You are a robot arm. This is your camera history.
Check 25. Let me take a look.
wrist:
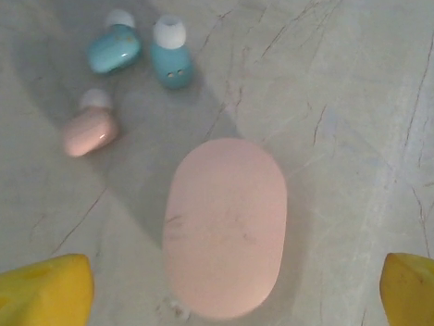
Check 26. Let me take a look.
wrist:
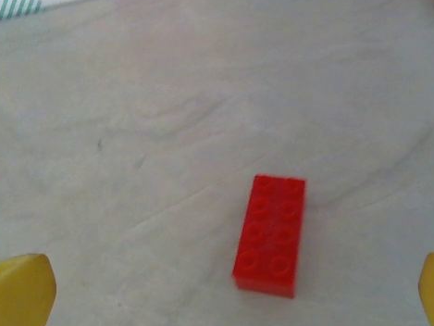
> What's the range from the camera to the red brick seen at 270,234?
approximately 192 mm
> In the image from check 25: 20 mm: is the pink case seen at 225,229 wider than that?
yep
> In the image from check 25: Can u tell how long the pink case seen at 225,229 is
approximately 59 mm
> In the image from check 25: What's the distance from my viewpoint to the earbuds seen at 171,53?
approximately 136 mm
